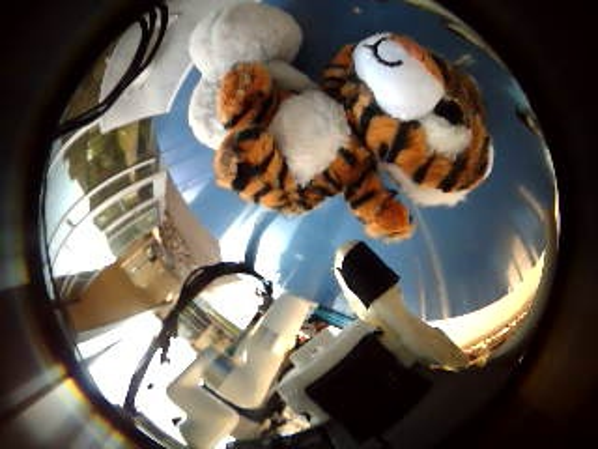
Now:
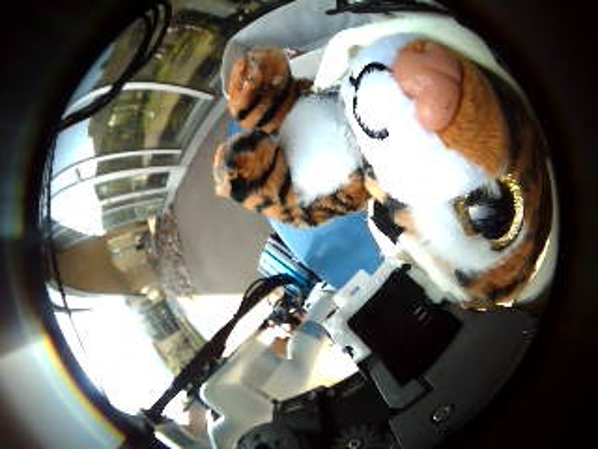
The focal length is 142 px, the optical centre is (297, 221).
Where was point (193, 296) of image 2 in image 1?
[213, 289]
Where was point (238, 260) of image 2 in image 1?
hidden
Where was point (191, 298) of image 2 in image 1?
[212, 291]
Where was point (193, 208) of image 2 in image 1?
[184, 208]
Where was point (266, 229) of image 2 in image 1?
hidden
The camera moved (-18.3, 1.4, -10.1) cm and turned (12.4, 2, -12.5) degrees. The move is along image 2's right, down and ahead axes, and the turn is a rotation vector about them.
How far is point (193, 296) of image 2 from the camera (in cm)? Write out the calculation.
Same point in image 1: (213, 289)
Lens distortion: too large to triangulate
Estimated depth: about 370.4 cm
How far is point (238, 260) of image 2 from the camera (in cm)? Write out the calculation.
Same point in image 1: hidden, so can't triangulate
Estimated depth: about 183.1 cm
